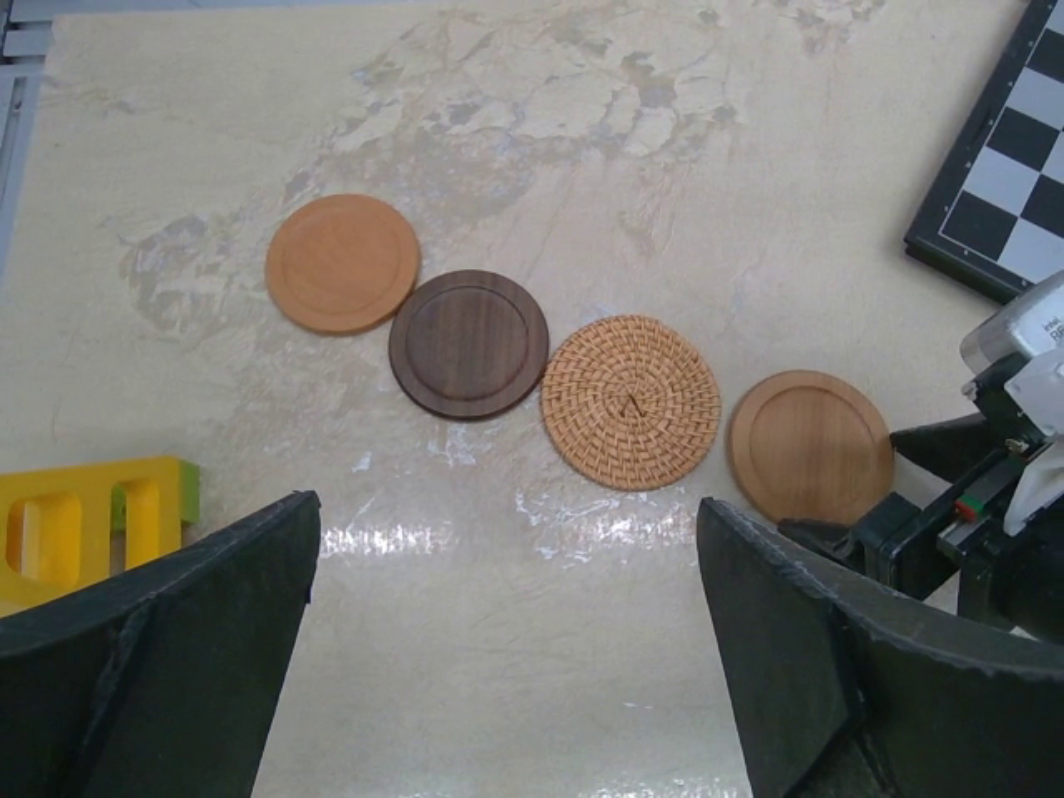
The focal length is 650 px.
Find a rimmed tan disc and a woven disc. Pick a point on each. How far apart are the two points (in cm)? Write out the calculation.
Rimmed tan disc: at (344, 256), depth ≈ 37.8 cm
Woven disc: at (629, 391), depth ≈ 35.6 cm
Gap in the image plane ≈ 18.1 cm
Depth gap = 37.8 - 35.6 = 2.2 cm
Distance = √(gap in the image plane² + depth gap²) = √(18.1² + 2.2²) = 18.2 cm
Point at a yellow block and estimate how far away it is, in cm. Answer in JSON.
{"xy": [60, 514], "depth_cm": 24.6}
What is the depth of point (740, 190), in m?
0.401
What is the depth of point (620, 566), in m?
0.336
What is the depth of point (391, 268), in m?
0.376
